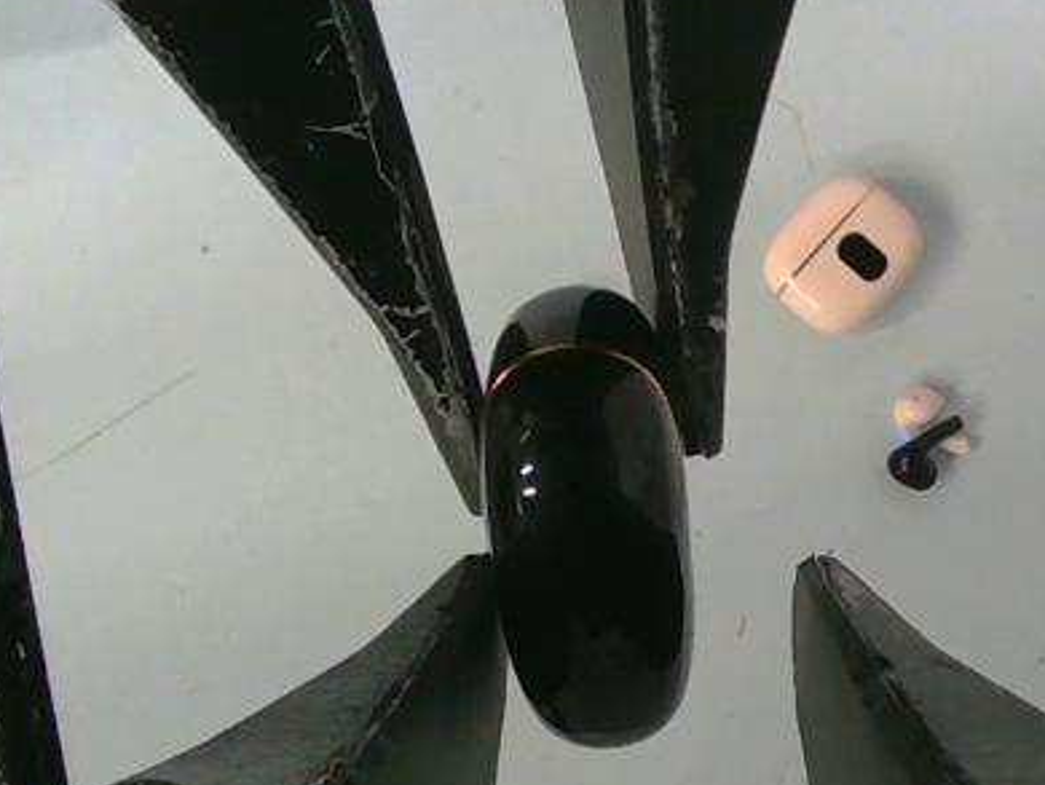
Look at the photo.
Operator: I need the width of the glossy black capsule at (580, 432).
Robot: around 2.2 cm
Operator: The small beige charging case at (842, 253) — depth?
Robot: around 40.1 cm
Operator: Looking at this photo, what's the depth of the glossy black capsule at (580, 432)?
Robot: around 12.7 cm
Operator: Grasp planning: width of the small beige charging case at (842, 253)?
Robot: around 5.3 cm
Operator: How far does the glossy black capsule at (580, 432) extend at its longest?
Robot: around 5.5 cm
